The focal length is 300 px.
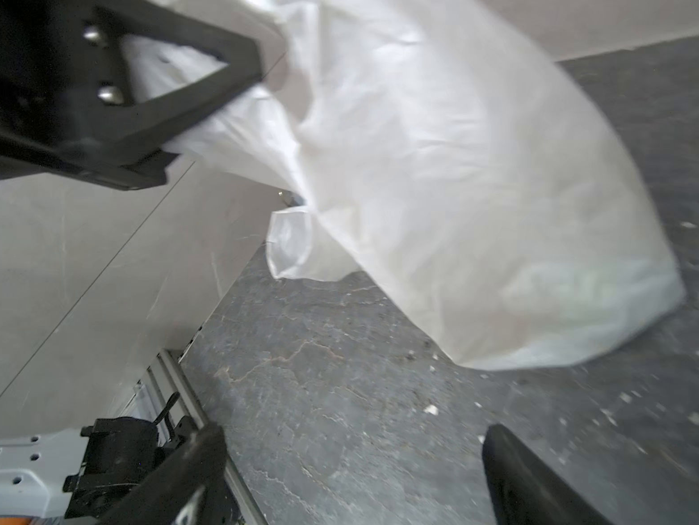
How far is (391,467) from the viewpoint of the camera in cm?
29.4

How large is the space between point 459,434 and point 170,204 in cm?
62.9

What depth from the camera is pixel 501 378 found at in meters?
0.281

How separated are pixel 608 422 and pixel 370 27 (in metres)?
0.300

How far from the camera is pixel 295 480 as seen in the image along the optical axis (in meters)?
0.342

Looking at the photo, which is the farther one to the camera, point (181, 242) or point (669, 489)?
point (181, 242)

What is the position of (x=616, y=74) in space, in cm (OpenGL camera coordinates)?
(34.9, 23.0, -38.6)

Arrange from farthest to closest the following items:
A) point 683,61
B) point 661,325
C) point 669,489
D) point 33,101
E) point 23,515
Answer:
point 683,61, point 23,515, point 661,325, point 669,489, point 33,101

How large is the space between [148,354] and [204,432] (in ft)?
2.265

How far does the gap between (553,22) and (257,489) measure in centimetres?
72.8

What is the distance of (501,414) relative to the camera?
0.267 metres

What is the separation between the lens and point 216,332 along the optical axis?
1.905ft

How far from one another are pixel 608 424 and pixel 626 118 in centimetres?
32.7

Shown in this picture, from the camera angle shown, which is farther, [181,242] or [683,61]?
[181,242]

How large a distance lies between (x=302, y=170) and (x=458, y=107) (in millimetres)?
74

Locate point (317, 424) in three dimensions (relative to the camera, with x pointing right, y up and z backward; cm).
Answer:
(-3.9, -18.3, -36.4)

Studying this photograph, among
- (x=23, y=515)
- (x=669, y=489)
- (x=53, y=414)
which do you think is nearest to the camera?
(x=669, y=489)

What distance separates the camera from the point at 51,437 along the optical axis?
1.002 ft

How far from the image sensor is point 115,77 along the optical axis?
0.433 feet

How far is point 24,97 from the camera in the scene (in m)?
0.125

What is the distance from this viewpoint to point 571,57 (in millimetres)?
446

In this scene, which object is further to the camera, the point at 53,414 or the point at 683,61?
the point at 53,414

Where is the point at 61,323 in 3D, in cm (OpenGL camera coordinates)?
(-51.1, -10.1, -54.4)
